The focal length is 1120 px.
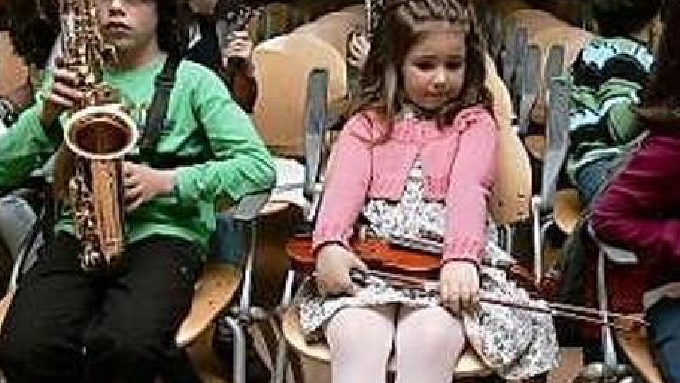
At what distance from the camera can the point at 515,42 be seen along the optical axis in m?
4.10

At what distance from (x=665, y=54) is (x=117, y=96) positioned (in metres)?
1.06

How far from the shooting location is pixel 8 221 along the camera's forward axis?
2.93 m

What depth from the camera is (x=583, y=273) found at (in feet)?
7.20

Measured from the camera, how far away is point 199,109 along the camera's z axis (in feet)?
7.59

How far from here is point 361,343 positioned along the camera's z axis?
2005mm

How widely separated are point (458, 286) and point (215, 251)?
0.72 metres

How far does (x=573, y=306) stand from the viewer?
212cm

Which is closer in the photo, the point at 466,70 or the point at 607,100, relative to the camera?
the point at 466,70

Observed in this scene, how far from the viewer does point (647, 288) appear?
2031 mm

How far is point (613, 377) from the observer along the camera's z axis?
1.90 m

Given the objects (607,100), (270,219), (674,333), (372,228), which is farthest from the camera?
(270,219)

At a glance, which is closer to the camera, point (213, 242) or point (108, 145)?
point (108, 145)

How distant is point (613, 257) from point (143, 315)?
2.80 feet

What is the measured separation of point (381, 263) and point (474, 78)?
19.0 inches

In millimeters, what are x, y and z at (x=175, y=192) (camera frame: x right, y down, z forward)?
(-328, 3, 2220)

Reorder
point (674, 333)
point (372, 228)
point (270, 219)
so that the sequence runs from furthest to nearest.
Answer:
point (270, 219) → point (372, 228) → point (674, 333)

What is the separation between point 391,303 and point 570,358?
3.69ft

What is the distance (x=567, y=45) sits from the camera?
3.81 meters

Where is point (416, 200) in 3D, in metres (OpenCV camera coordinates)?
(0.15, 0.02, 2.24)

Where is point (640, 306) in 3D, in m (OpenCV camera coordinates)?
(0.56, 0.22, 2.10)

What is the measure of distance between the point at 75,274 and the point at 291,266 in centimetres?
43

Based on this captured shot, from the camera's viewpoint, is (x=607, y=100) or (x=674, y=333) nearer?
(x=674, y=333)
